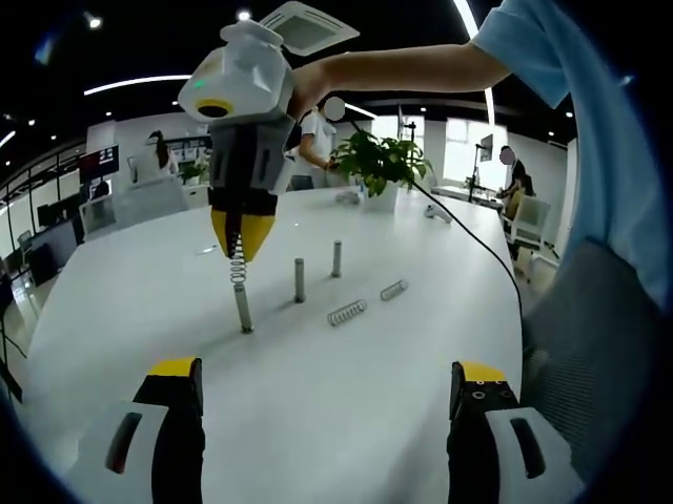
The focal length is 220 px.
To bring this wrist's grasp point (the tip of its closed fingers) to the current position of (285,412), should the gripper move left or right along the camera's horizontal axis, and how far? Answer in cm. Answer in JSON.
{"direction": "left", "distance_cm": 4.0}

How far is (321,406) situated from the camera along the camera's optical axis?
0.15 meters

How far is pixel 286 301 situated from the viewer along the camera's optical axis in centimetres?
28.8

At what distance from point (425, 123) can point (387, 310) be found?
6.10 m

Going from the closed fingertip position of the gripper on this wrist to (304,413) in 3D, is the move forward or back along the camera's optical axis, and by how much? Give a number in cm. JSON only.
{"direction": "forward", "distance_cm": 3.0}

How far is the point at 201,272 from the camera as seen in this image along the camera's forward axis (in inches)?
13.61

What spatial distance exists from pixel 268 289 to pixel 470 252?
485 mm

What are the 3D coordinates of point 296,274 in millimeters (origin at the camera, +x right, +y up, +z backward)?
(-44, -17, -272)

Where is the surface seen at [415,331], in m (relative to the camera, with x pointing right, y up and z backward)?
(0.099, -0.083, -0.238)

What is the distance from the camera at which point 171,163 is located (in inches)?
69.71

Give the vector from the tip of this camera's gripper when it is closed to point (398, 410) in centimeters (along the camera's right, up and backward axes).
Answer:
(5.2, -6.5, -3.1)

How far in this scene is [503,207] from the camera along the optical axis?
91.55 inches

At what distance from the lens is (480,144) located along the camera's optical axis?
2.17 m

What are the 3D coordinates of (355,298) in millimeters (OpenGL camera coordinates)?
(34, -53, -301)

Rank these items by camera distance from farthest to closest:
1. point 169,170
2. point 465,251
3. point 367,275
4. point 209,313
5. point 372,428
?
1. point 169,170
2. point 465,251
3. point 367,275
4. point 209,313
5. point 372,428

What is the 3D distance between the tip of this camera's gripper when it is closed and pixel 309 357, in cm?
9.7

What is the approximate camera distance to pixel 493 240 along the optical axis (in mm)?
602

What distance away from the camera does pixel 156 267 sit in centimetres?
35.3

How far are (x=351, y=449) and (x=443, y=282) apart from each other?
0.30m

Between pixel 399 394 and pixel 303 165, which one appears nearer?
pixel 399 394

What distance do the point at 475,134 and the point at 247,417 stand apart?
20.203 ft

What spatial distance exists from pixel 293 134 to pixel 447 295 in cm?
30.2

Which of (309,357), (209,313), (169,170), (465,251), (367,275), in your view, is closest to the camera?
(309,357)

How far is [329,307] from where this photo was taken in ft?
0.92

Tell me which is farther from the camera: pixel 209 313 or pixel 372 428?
pixel 209 313

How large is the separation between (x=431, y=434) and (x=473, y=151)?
5.91 meters

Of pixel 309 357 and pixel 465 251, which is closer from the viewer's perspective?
pixel 309 357
